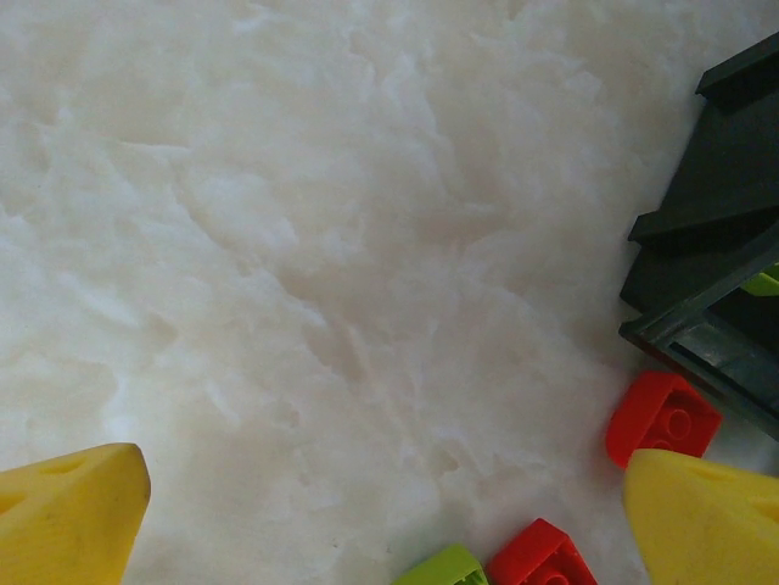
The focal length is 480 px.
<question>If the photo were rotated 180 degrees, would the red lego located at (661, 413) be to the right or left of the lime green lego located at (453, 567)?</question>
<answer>left</answer>
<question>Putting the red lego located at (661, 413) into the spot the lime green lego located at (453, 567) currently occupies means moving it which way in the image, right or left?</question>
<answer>left</answer>
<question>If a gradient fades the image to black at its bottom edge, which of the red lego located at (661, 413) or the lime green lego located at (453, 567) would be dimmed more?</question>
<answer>the lime green lego</answer>
